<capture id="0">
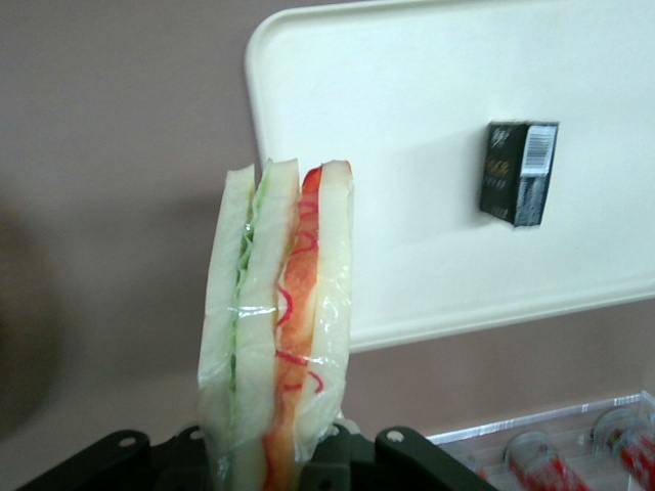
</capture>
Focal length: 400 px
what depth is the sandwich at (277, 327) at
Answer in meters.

0.103

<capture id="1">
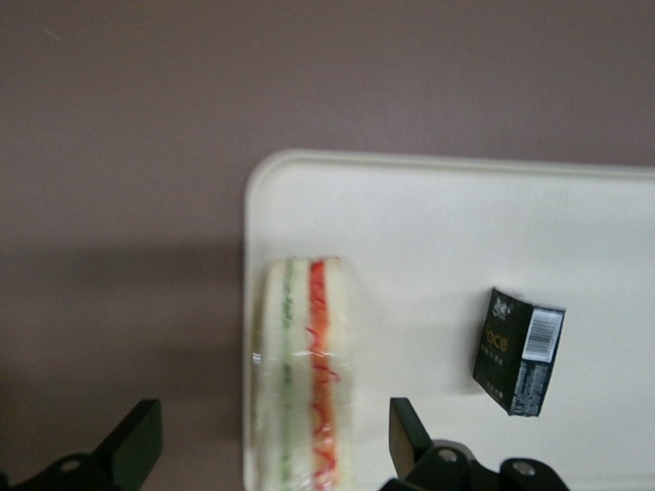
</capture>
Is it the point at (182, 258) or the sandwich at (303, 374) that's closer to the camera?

sandwich at (303, 374)

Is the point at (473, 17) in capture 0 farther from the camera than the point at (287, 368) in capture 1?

Yes.

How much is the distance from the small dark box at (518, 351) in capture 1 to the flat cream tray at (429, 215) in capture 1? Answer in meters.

0.110

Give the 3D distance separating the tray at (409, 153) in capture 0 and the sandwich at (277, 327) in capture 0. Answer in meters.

0.249

